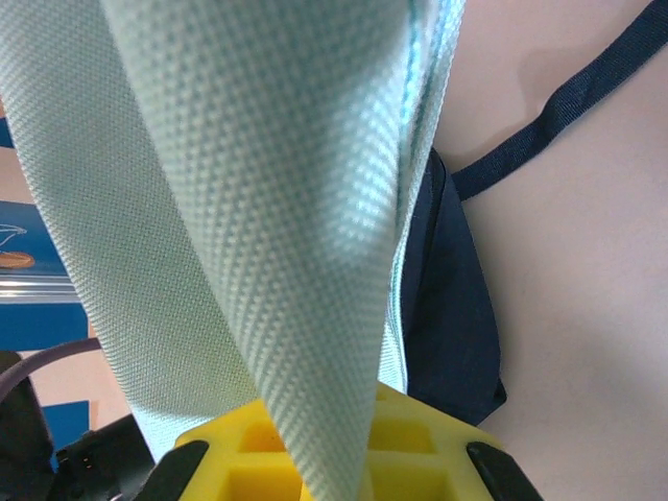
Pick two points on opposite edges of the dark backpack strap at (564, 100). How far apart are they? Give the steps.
True size ≈ 2.4 cm
Opposite edges: (555, 90), (579, 117)
Size in pixels = √((579 - 555)² + (117 - 90)²) = 36 px
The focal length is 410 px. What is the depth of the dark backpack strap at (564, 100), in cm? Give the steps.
Depth = focal length · true size / size in pixels = 410 · 2.4 / 36 = 27.3 cm
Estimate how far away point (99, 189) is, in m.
0.09
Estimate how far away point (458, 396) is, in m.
0.27
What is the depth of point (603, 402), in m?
0.23
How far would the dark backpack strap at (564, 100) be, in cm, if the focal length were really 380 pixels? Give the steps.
Depth = focal length · true size / size in pixels = 380 · 2.4 / 36 = 25.3 cm
